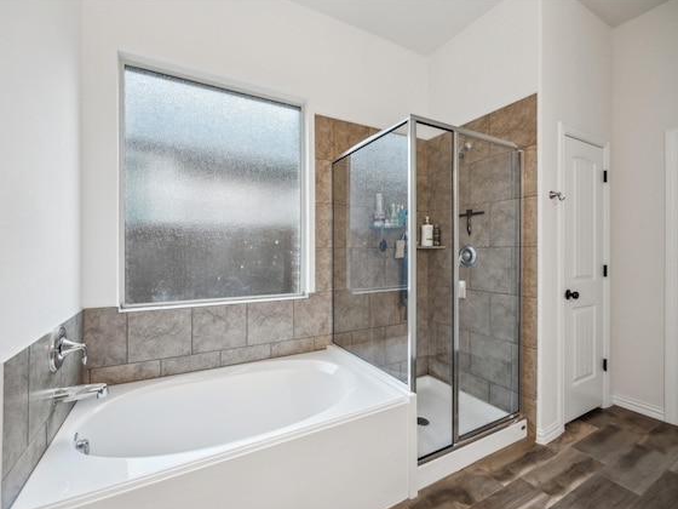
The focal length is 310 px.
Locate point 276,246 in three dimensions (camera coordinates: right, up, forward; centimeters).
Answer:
(-44, 6, 216)

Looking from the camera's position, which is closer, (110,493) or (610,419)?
(110,493)

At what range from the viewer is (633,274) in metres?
2.43

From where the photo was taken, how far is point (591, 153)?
237cm

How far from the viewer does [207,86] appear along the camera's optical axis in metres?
1.98

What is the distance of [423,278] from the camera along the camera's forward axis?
177 centimetres

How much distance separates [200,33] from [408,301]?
202cm

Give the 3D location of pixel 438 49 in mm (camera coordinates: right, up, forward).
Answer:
(857, 1773, 2699)

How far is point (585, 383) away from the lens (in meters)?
2.33

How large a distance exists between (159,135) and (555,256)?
265 cm

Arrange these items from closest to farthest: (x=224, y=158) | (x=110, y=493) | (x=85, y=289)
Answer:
(x=110, y=493)
(x=85, y=289)
(x=224, y=158)

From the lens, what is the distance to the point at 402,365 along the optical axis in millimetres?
1728

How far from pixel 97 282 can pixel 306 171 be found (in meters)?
1.43

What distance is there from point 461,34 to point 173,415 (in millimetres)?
3338

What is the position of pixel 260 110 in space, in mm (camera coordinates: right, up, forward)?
(-548, 1001, 2137)

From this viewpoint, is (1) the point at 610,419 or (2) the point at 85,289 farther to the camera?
(1) the point at 610,419

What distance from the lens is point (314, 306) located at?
7.32ft

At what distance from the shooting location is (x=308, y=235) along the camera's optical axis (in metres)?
2.21

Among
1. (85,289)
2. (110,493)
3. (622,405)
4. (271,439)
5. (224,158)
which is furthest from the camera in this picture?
(622,405)

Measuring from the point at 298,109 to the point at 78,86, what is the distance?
1.28 metres

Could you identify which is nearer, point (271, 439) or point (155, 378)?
point (271, 439)

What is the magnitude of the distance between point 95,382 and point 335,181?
1.90m

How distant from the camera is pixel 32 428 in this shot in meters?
1.01
